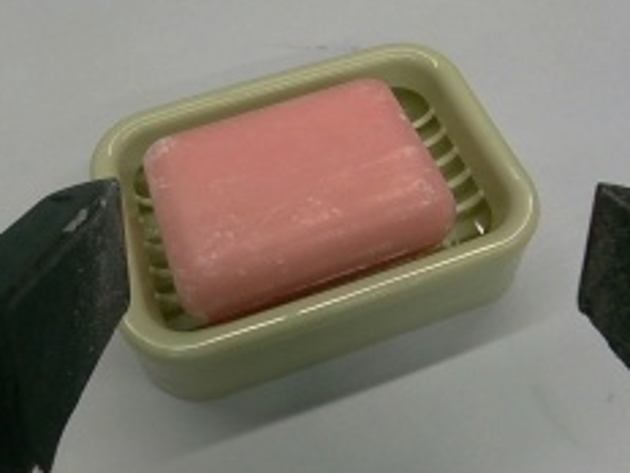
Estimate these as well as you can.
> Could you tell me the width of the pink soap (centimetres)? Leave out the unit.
5
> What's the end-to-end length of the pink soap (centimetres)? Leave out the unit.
7
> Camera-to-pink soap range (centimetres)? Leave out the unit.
16
